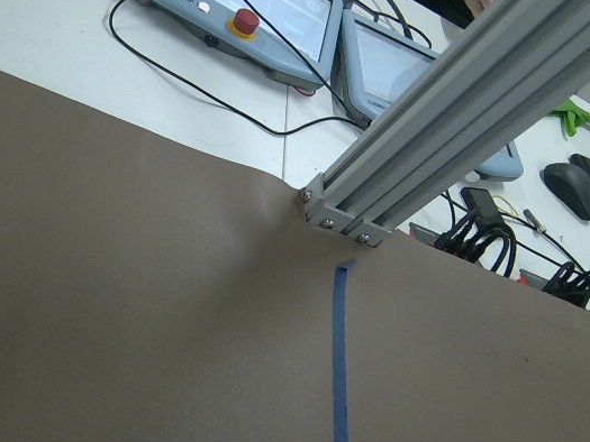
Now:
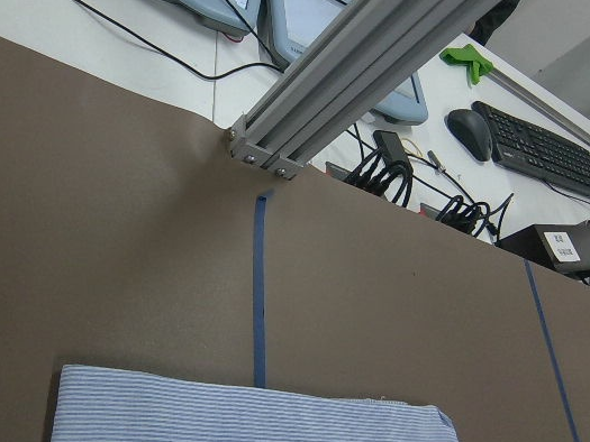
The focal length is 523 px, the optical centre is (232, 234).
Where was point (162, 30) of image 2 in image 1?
[230, 85]
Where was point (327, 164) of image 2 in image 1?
[411, 225]
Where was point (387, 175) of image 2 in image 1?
[482, 239]
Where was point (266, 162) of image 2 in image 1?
[347, 226]
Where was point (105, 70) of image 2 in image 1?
[168, 126]
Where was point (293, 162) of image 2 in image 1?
[379, 227]
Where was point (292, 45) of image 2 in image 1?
[369, 98]
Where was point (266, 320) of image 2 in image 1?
[350, 422]
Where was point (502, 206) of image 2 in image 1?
out of view
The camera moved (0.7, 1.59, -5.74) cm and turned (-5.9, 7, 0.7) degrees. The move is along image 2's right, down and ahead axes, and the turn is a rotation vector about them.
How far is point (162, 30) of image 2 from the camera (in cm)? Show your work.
Match in image 1: (230, 85)
Lens distortion: small
Without the rotation = (230, 85) rotated by (5.9, -7, -0.7) degrees = (162, 24)
Parallax in y = 24 - 30 = -6 px, too small to triangulate
Depth ≈ 63.7 cm
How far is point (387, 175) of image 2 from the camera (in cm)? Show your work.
Match in image 1: (482, 239)
Lens distortion: small
Without the rotation = (482, 239) rotated by (5.9, -7, -0.7) degrees = (408, 183)
Parallax in x = 408 - 387 = 21 px
Pixels from centre = 408 - 232 = 176 px
Depth = (focal length × move right - pixels from centre × move ahead) / parallax = (523 × 0.7 - 176 × (-5.74)) / 21 = (366.1 - (-1010.24)) / 21 = 1376.34 / 21 = 65.5 cm
